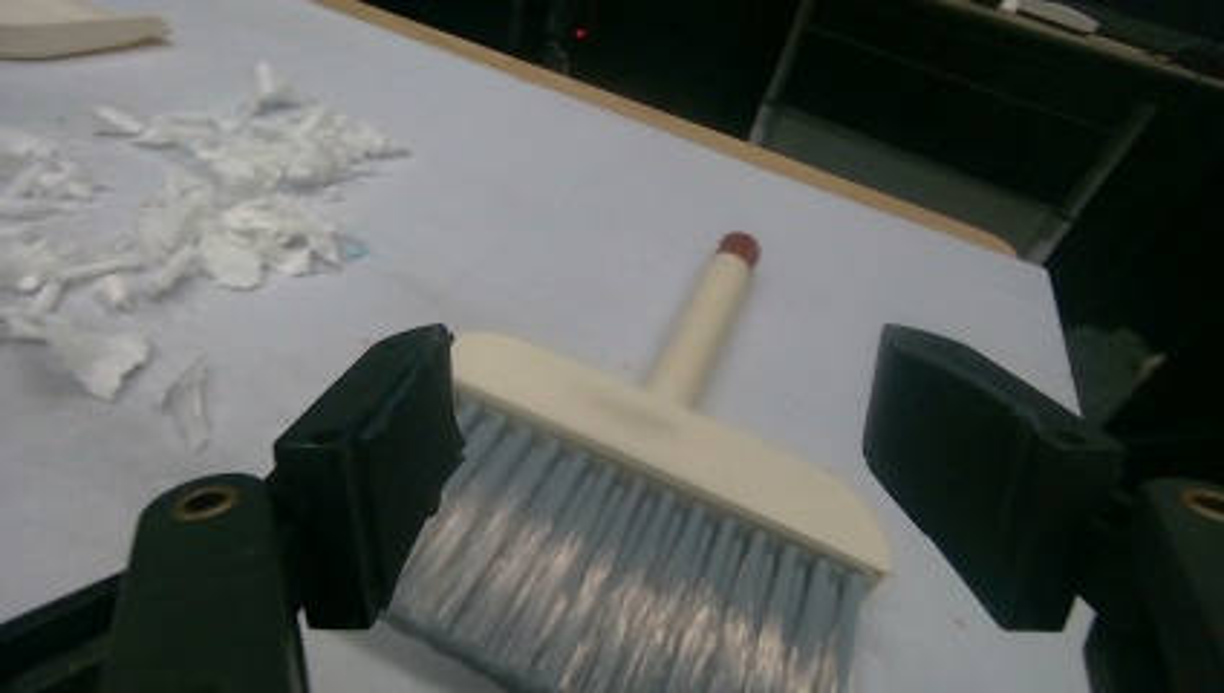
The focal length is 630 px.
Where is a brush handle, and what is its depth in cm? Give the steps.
Position in the image: (702, 324)
Opposite edges: (687, 307), (728, 328)
Size in the image = √((728 - 687)² + (328 - 307)²) = 46 px
Actual size ≈ 2.0 cm
Distance from the camera = focal length × actual size / size in the image = 630 × 2.0 / 46 = 27.4 cm
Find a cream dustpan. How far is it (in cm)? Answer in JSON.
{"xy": [36, 36], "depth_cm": 34.7}
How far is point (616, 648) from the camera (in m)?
0.160
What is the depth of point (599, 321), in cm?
27.7
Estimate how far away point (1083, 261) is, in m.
1.482
